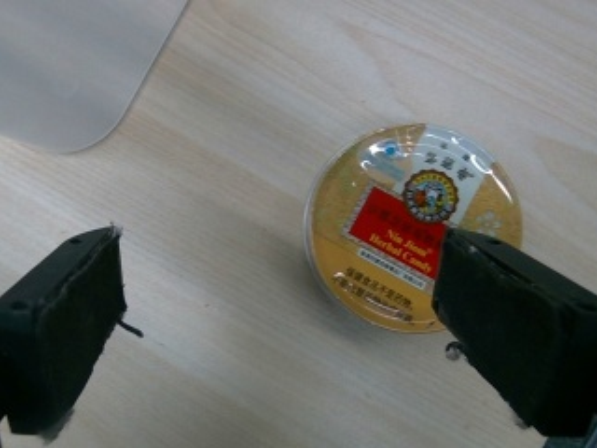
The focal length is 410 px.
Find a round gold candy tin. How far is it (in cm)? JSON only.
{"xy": [413, 182], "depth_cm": 13.5}
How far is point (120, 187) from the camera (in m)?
0.161
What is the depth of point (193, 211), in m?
0.160
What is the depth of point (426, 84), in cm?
15.8
